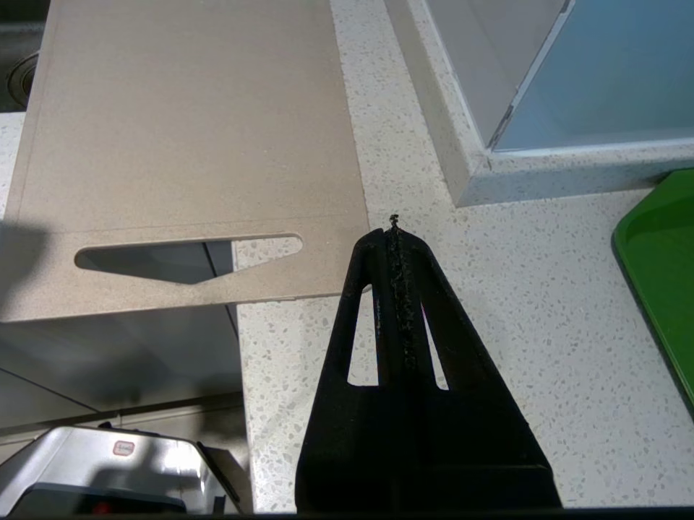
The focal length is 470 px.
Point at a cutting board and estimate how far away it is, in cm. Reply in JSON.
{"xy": [188, 141], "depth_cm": 36.1}
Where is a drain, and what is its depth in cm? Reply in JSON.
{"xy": [21, 74], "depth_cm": 63.8}
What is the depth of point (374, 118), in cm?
39.3
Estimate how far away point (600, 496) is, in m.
0.274
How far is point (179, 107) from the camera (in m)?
0.374
